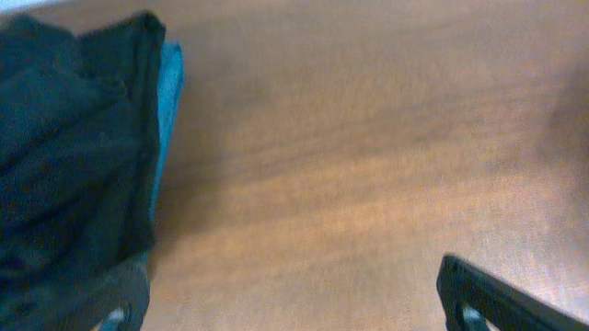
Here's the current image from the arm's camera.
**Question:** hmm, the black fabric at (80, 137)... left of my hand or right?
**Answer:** Looks like left.

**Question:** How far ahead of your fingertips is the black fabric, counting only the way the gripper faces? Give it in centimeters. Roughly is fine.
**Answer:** Looks like 13 cm.

